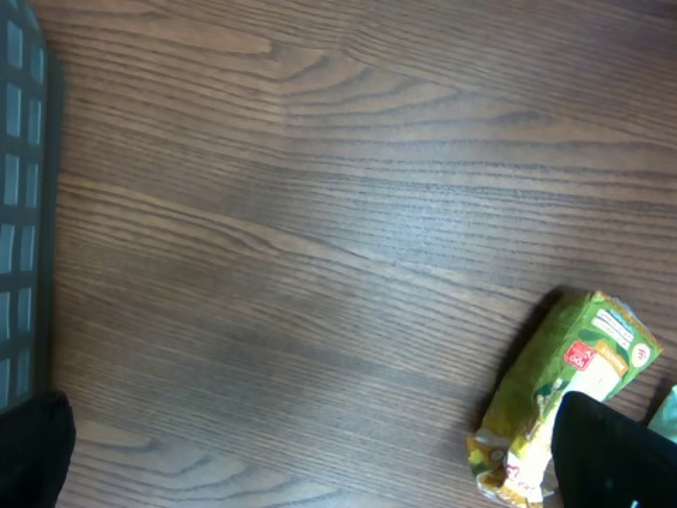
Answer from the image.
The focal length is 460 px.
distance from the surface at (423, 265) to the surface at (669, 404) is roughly 18.8 cm
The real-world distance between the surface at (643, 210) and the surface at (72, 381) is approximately 40.9 cm.
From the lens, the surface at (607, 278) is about 32.2 cm away.
